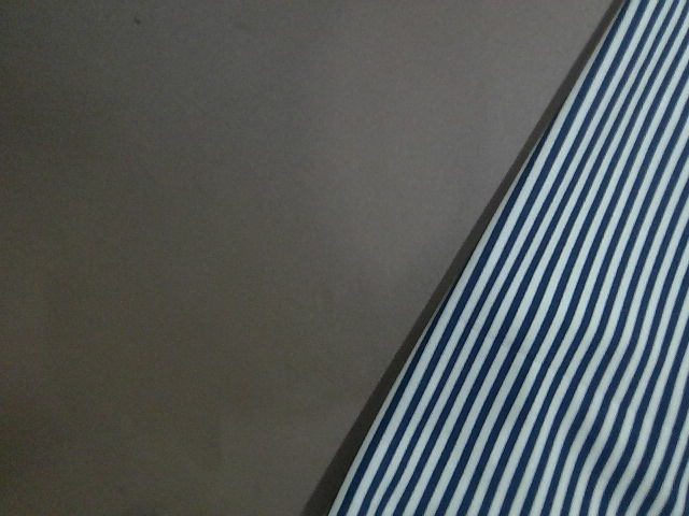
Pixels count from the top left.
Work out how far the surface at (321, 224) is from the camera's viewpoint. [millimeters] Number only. 186
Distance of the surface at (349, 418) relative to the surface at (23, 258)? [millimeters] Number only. 131
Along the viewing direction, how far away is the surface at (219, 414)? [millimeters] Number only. 177
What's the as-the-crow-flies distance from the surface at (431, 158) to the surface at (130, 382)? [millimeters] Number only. 136
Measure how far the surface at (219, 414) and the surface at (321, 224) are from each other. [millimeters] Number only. 77
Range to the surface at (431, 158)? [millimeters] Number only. 189
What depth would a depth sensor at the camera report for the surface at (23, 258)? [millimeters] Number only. 180
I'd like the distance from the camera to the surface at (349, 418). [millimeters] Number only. 179
